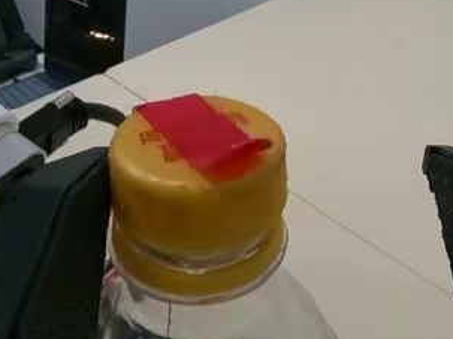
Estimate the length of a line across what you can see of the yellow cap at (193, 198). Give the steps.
Actual size ≈ 2.7 cm
Edges: (113, 200), (286, 197)
Size in the image = √((286 - 113)² + (200 - 197)²) = 173 px
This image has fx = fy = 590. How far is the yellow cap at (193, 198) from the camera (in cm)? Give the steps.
Distance from the camera = focal length · actual size / size in the image = 590 · 2.7 / 173 = 9.2 cm
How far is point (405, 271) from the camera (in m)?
0.345
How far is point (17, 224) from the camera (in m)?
0.071
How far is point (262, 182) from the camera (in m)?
0.087
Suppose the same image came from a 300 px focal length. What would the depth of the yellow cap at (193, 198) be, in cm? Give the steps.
Distance from the camera = focal length · actual size / size in the image = 300 · 2.7 / 173 = 4.7 cm
